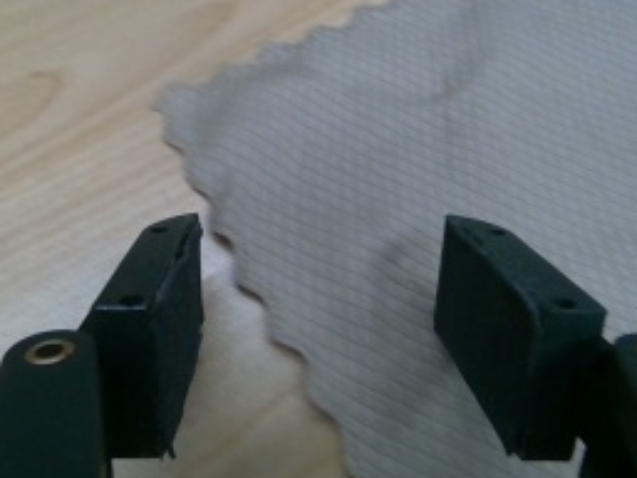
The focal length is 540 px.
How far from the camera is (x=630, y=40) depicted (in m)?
0.150

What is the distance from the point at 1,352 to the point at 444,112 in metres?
0.113

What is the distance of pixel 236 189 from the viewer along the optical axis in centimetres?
12.1

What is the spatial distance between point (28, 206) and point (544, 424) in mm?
107

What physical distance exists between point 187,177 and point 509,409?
0.265ft

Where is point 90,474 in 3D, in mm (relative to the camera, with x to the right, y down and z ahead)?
(-21, 21, 47)

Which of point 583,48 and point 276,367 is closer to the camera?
point 276,367

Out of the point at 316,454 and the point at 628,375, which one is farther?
the point at 316,454

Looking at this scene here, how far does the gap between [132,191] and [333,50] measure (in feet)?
0.210

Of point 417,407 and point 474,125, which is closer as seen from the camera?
point 417,407

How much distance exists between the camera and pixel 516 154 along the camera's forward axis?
13.1cm

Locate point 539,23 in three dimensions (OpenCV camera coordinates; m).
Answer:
(0.059, -0.058, 0.150)

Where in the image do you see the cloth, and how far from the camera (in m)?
(539,117), 0.136 m

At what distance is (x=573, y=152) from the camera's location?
13.2 cm

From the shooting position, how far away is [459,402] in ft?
0.346

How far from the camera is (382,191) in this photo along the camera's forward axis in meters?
0.124

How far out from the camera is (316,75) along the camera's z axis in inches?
5.38

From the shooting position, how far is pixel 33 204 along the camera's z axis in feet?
0.376
